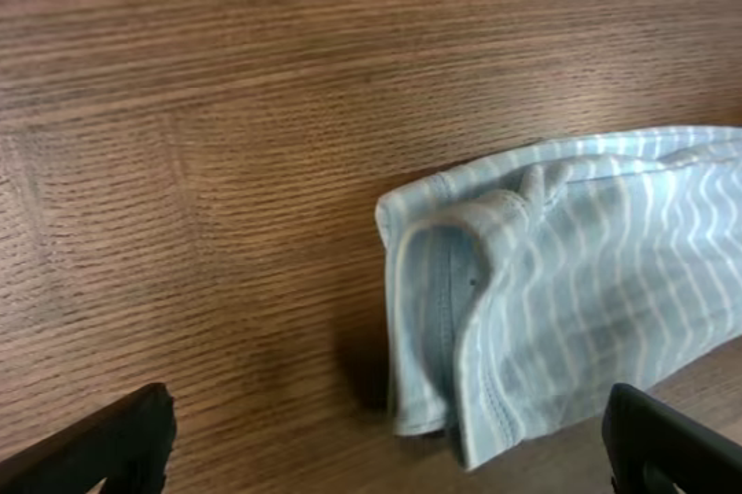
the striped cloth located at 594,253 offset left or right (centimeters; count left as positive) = -7.9
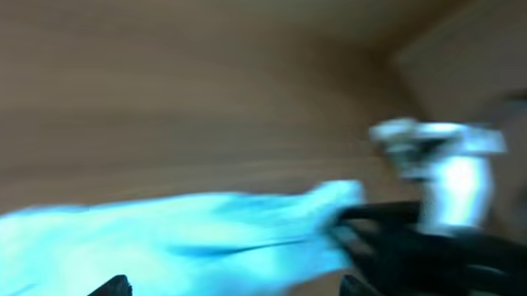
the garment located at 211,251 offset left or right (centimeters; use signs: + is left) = 1.9
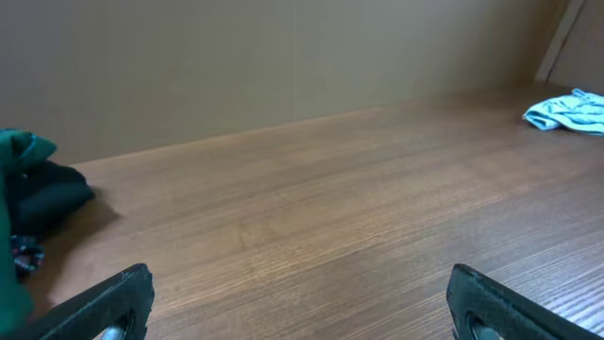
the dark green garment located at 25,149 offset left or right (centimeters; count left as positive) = 31.8
